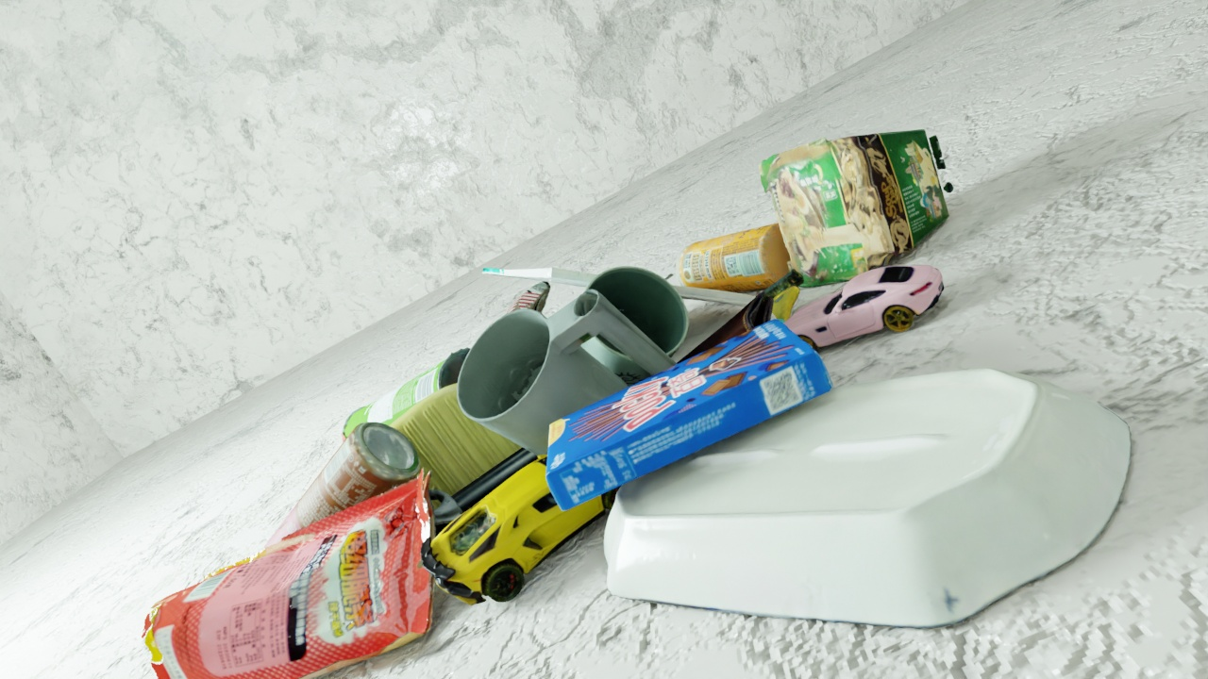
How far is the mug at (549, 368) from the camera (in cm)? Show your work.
Edge pixels: (473, 421), (625, 316)
Physical size: about 12.7 cm
Size in pixels = sqrt((625 - 473)^2 + (421 - 316)^2) = 185 px
Focal length: about 870 px
Depth = focal length * physical size / size in pixels = 870 * 12.7 / 185 = 59.7 cm
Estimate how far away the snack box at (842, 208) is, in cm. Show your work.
Edge pixels: (778, 221), (943, 167)
Physical size: about 14.8 cm
Size in pixels = sqrt((943 - 778)^2 + (221 - 167)^2) = 174 px
Depth = focal length * physical size / size in pixels = 870 * 14.8 / 174 = 74.0 cm
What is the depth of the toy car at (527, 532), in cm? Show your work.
Edge pixels: (423, 561), (611, 494)
Physical size: about 12.3 cm
Size in pixels = sqrt((611 - 423)^2 + (561 - 494)^2) = 200 px
Depth = focal length * physical size / size in pixels = 870 * 12.3 / 200 = 53.5 cm
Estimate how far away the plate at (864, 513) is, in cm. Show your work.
Edge pixels: (615, 497), (1120, 497)
Physical size: about 24.3 cm
Size in pixels = 1120 - 615 = 505 px
Depth = focal length * physical size / size in pixels = 870 * 24.3 / 505 = 41.9 cm
